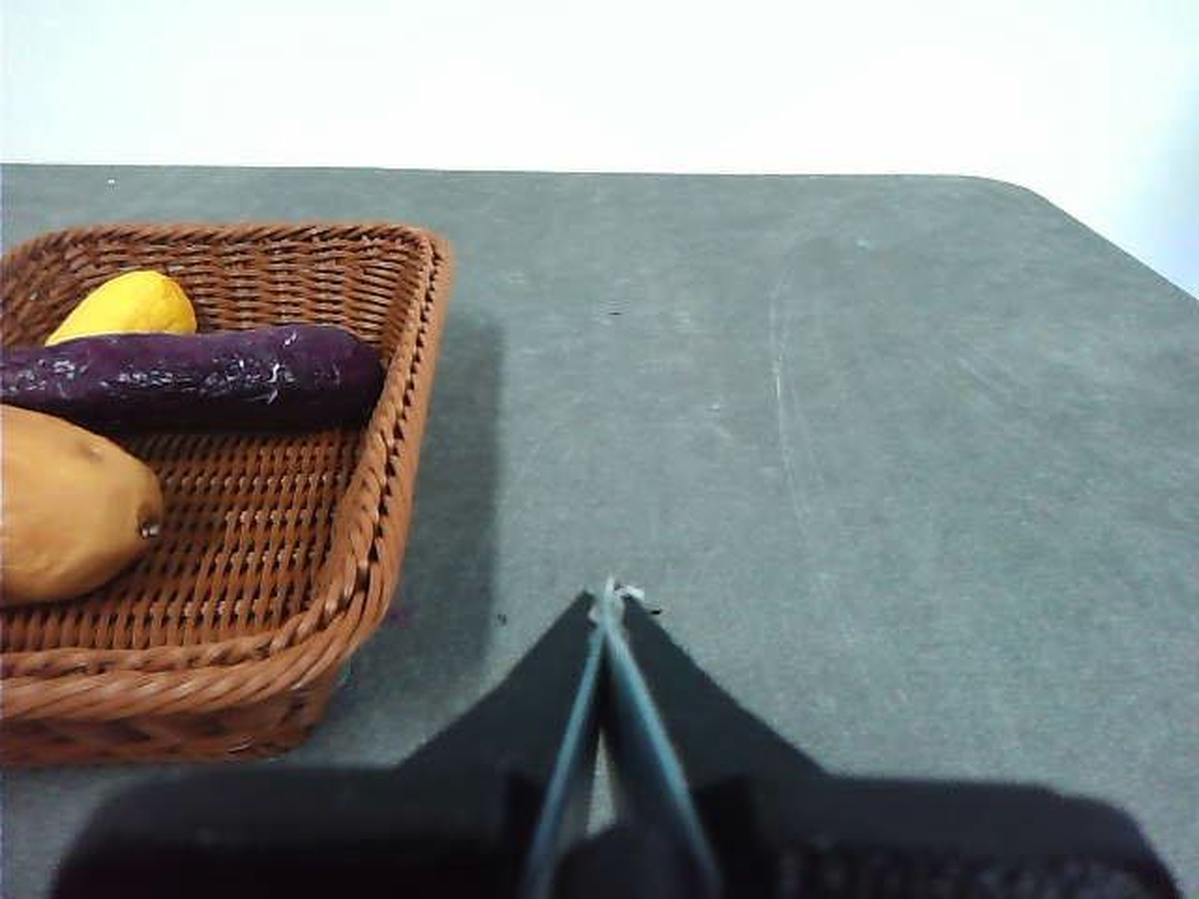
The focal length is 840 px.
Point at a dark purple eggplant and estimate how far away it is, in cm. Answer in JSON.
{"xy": [289, 375], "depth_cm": 31.9}
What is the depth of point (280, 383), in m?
0.318
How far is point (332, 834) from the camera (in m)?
0.052
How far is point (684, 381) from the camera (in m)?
0.428
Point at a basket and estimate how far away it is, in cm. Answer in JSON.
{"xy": [207, 656], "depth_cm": 19.6}
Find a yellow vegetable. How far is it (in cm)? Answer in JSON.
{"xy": [81, 514], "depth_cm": 25.1}
